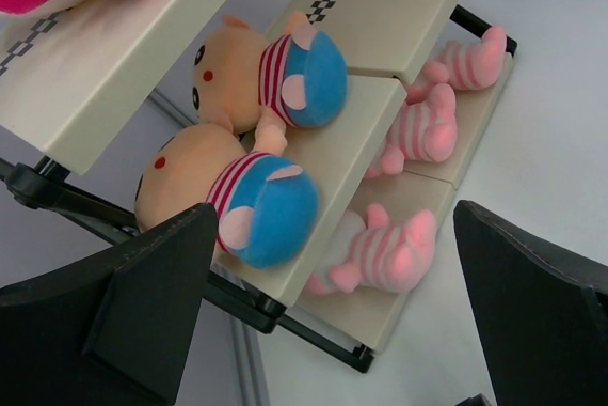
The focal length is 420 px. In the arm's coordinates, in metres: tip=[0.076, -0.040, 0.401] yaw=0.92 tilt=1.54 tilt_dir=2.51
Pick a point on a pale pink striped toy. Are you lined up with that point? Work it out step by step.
Pale pink striped toy: pixel (379, 254)
Spot straight below the gripper: (504, 387)
Gap right in the image ≈ -0.090 m
Gap up in the image ≈ 0.124 m
Image right, in the arm's axes = (cos(yaw), sin(yaw)) = (cos(0.92), sin(0.92)) = (0.606, 0.796)
Image up, in the arm's axes = (-sin(yaw), cos(yaw)) = (-0.796, 0.606)
Move = gap right × image right + gap up × image up = -0.090 × (0.606, 0.796) + 0.124 × (-0.796, 0.606) = (-0.153, 0.004) m
New position = tip + move = (0.076, -0.040) + (-0.153, 0.004) = (-0.077, -0.036) m
Length of the move = √((-0.153)² + 0.004²) = 0.153 m
Lined up (within 0.02 m)? 0.153 ≥ 0.02, so no
